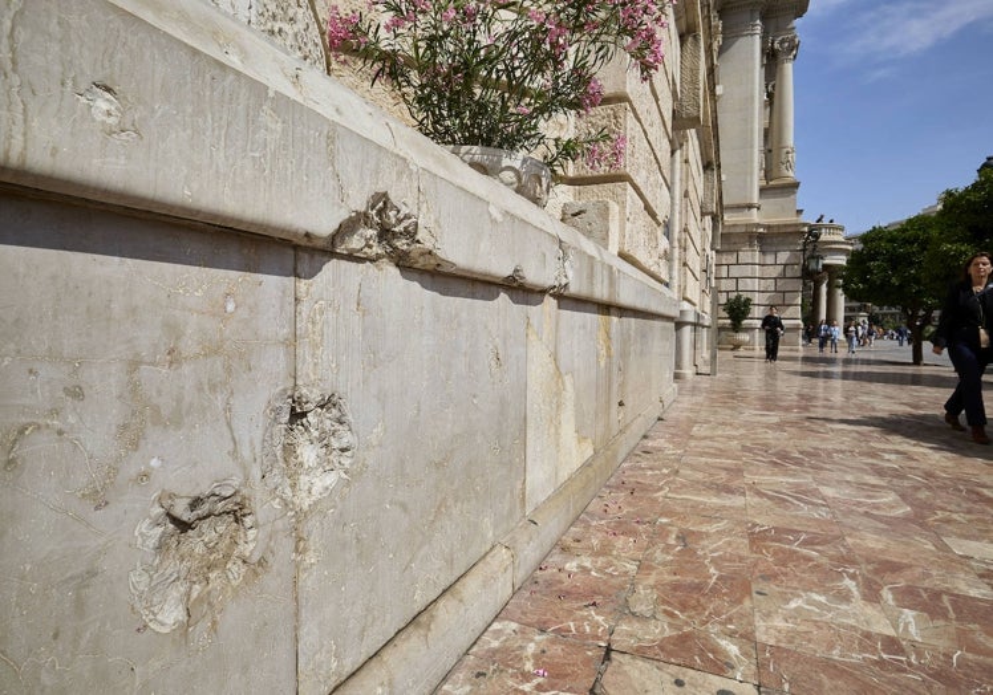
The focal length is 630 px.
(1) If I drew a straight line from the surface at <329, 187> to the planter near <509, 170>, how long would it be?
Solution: 3.8 feet.
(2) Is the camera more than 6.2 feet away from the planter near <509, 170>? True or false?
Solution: True.
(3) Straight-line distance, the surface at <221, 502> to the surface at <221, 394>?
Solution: 1.2 feet.
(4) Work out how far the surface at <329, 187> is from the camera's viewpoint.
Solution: 7.5 feet.
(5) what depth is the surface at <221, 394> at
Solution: 7.2 feet.
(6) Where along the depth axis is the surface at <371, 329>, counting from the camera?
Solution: 8.0 feet.
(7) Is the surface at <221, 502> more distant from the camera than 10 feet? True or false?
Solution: False.
